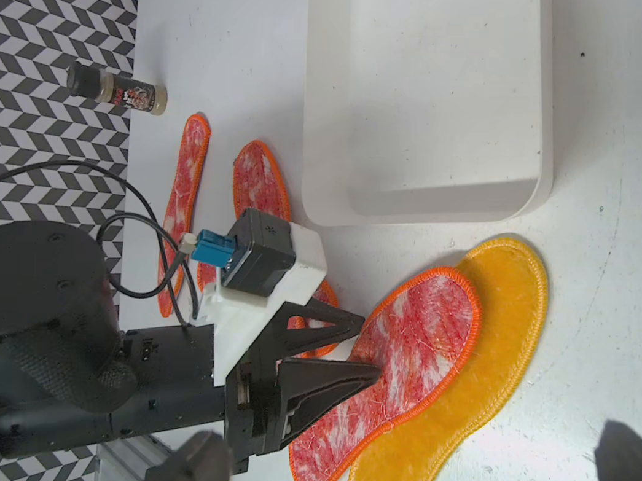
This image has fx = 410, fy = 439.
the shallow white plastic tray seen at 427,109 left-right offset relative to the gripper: right by 3.1 centimetres
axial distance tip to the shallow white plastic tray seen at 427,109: 22.2 centimetres
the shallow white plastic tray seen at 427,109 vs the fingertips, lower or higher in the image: higher
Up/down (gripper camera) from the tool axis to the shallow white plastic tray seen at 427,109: up
